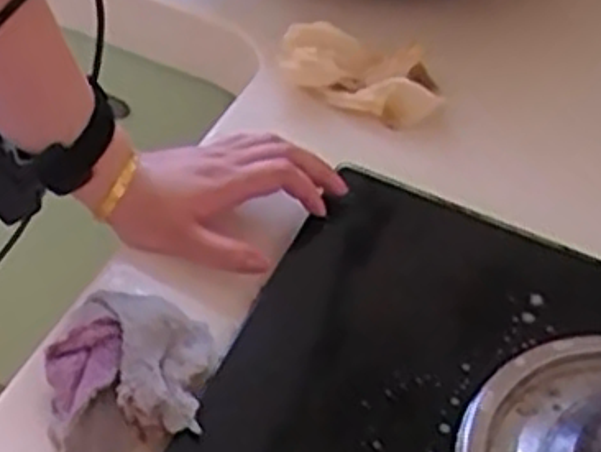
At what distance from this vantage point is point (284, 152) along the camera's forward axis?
24.18 inches

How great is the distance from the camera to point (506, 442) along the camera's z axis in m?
0.55

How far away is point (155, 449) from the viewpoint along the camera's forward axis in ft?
1.64

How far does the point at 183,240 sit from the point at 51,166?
92 millimetres

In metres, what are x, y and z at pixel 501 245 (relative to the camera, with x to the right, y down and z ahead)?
(0.131, 0.013, 0.667)

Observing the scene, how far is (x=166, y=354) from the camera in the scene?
0.52m

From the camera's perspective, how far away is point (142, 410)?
0.49m

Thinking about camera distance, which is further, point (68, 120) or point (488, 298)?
point (488, 298)

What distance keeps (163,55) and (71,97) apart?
12.68 inches

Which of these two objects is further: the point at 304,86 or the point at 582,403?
the point at 304,86

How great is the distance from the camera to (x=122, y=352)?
0.50m

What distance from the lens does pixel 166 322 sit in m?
0.53

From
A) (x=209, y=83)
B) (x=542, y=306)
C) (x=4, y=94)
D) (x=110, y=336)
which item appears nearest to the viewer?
(x=110, y=336)

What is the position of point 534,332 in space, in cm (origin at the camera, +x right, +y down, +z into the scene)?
(13.8, 6.4, 60.7)

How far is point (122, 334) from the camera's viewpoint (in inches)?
19.82

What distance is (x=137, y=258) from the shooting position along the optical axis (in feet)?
1.95

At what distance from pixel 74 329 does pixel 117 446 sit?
66mm

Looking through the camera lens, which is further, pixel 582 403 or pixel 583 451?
pixel 582 403

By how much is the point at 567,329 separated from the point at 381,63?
9.62 inches

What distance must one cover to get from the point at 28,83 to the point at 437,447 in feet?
1.01

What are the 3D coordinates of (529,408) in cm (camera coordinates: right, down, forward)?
(12.8, 10.3, 57.6)

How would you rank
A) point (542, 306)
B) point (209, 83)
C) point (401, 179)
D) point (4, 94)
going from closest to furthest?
1. point (4, 94)
2. point (542, 306)
3. point (401, 179)
4. point (209, 83)

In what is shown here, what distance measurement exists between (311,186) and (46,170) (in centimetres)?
16.6
